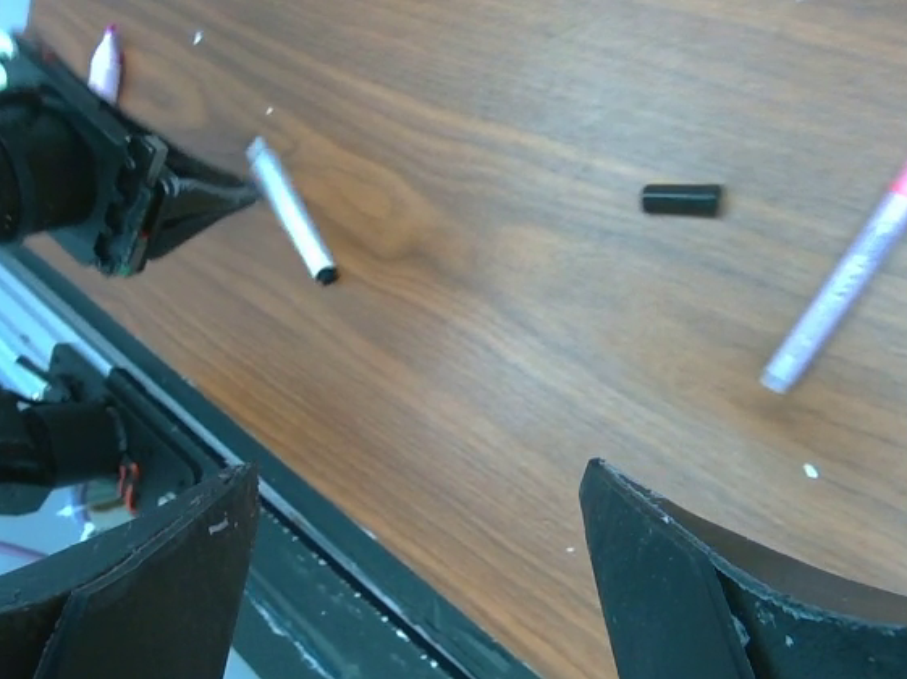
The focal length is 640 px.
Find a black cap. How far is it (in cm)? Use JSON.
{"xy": [699, 201], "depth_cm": 25.8}
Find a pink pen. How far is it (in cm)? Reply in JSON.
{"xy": [107, 63], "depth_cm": 45.6}
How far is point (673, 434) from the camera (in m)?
0.280
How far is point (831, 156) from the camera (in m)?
0.238
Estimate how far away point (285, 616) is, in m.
0.421
